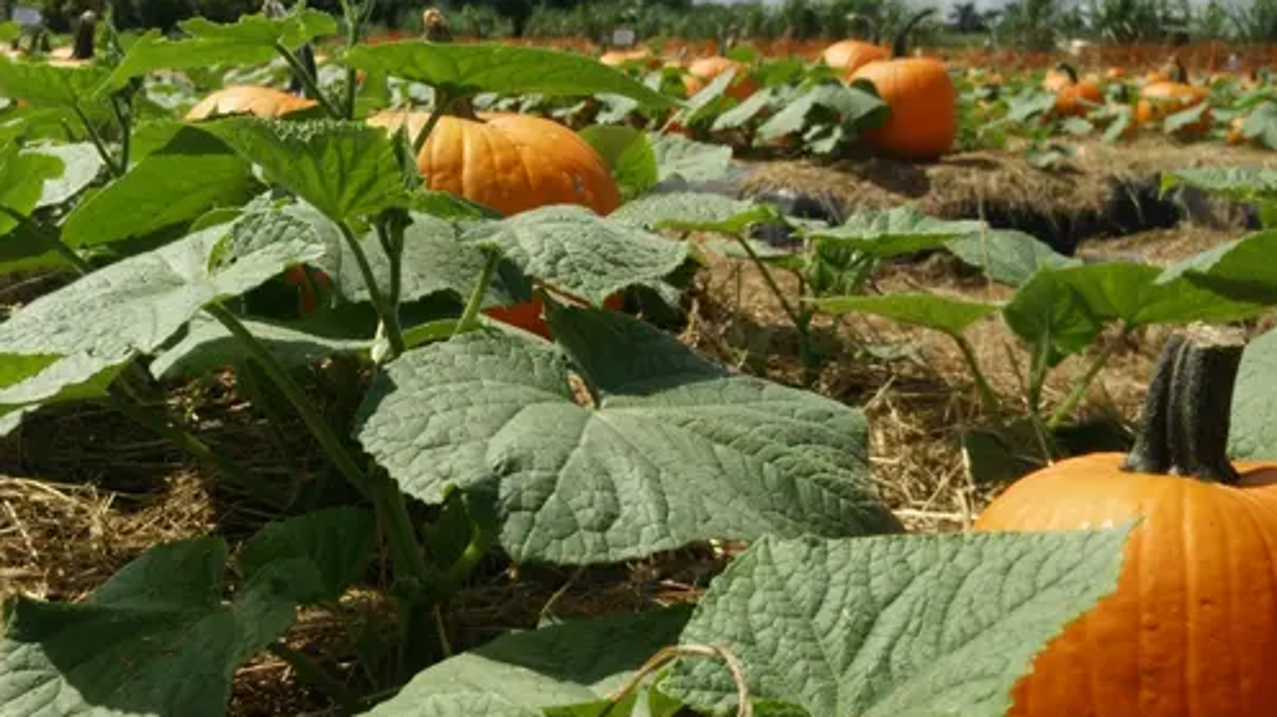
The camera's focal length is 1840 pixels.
Distance between the plant stem at (294, 399) and the large green leaf at (617, 440) please
[A] 9.2 in
[B] 19.7 in
[A] 9.2 in
What depth would a depth sensor at the camera report for the plant stem at (294, 399)?
[A] 30.8 in
[B] 43.8 in
[C] 88.2 in
[D] 62.2 in
[B] 43.8 in
Using depth, how far is the large orange pumpkin at (1208, 646) from the spot at pixel (1088, 705)?
[A] 0.6 in
[B] 2.9 in
[C] 1.7 in
[D] 1.0 in
[B] 2.9 in
For the log: distance between the spot at pixel (743, 605) and the spot at pixel (1257, 710)?
[A] 13.6 in
[B] 19.7 in
[A] 13.6 in
what depth is the large green leaf at (617, 440) at
[A] 38.3 in
[B] 318.8 in
[C] 157.3 in
[D] 77.6 in
[A] 38.3 in
distance from camera to the large orange pumpkin at (1208, 646)?
[A] 40.6 in
[B] 108.6 in
[C] 66.4 in
[A] 40.6 in
I'd like the distance from the camera to the spot at pixel (1088, 705).
[A] 40.8 in
[B] 87.2 in
[A] 40.8 in
